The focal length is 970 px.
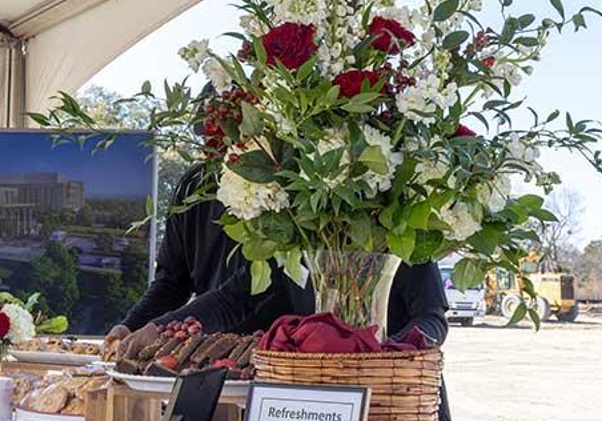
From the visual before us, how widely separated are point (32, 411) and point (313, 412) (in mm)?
1053

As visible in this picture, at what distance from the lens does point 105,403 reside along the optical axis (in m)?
1.81

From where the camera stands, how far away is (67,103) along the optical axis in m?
1.41

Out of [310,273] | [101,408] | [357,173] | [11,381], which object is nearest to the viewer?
[357,173]

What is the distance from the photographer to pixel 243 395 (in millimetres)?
1634

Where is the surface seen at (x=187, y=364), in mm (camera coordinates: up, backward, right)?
(-261, -1657, -190)

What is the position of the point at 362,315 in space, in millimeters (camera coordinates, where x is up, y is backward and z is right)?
(-144, -1331, 85)

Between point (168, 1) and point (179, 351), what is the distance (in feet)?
8.24

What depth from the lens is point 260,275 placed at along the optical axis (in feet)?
4.55

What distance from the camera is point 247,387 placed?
1590mm

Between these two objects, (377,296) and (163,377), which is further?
(163,377)

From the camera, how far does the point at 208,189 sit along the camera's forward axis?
1555 millimetres

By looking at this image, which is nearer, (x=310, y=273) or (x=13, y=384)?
(x=310, y=273)

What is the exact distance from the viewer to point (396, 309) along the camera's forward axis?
223 cm

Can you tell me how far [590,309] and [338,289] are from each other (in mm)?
18996

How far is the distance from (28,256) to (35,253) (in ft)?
0.10

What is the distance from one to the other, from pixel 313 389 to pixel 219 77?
47 centimetres

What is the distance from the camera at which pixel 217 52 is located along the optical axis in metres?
1.40

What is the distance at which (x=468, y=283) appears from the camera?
4.15 ft

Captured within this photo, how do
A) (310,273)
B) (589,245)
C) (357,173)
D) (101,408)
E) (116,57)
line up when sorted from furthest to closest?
1. (589,245)
2. (116,57)
3. (101,408)
4. (310,273)
5. (357,173)

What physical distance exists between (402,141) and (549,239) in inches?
10.9

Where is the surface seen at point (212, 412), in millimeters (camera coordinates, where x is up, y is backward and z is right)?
(-297, -1430, -129)
